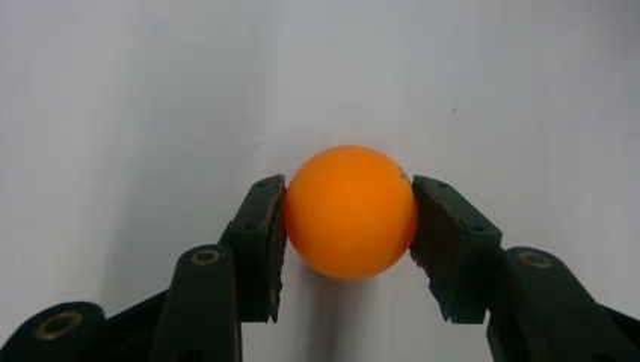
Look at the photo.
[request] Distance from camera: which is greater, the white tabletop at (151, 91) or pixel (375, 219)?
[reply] the white tabletop at (151, 91)
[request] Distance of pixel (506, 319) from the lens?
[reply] around 6.1 centimetres
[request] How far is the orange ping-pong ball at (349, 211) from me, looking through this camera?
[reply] around 7.5 centimetres
